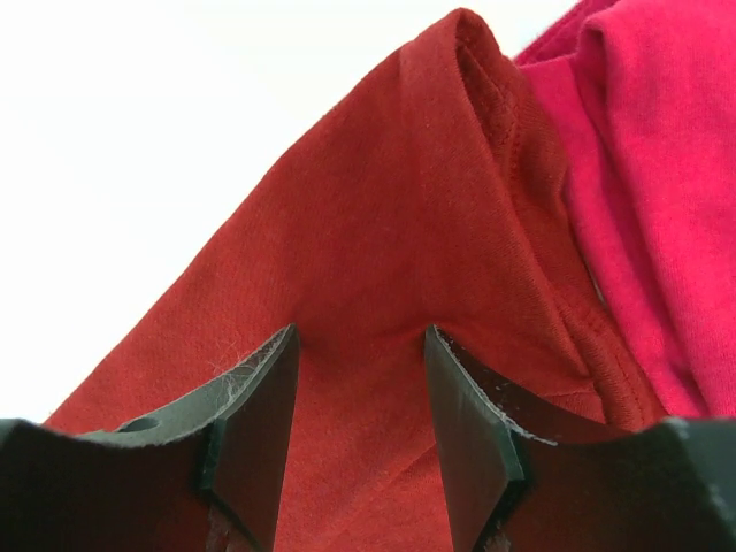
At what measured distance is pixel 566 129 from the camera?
14.8 cm

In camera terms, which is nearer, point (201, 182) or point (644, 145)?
point (644, 145)

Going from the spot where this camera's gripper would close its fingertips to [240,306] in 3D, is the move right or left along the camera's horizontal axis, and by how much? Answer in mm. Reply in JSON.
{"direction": "left", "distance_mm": 42}

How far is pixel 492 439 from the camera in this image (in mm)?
70

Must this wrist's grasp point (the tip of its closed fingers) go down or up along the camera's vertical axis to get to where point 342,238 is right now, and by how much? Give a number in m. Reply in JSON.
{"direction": "up", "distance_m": 0.034}

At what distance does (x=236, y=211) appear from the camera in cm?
15.7

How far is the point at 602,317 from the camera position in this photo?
0.15 m

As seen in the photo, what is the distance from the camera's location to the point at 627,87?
0.431 feet

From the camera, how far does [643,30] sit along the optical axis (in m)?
0.13

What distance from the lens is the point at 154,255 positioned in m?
0.16

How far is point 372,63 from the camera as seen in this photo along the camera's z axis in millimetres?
146

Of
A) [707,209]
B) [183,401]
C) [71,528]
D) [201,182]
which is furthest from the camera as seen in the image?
[201,182]

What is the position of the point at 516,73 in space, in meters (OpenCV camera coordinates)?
(0.047, -0.064, 0.140)

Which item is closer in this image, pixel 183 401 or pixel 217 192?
pixel 183 401

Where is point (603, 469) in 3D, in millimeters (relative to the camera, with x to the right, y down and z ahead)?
(23, 19, 44)

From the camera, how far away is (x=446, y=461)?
0.365 ft

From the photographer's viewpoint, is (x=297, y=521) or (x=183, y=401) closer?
(x=183, y=401)

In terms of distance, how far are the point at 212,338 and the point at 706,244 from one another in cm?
16.4

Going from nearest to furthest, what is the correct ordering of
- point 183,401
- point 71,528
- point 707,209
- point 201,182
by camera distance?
point 71,528 → point 183,401 → point 707,209 → point 201,182

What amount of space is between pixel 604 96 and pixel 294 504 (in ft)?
0.58

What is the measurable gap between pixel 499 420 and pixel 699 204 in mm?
108

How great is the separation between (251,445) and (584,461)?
0.211 ft

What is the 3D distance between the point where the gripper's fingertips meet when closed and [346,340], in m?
0.01

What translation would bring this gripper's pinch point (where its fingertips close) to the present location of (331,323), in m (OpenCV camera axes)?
(-0.010, -0.005, 0.008)

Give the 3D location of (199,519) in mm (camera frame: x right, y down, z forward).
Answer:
(-24, 35, 64)

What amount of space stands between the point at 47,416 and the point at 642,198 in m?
0.23

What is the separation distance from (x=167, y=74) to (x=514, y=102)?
0.381 ft
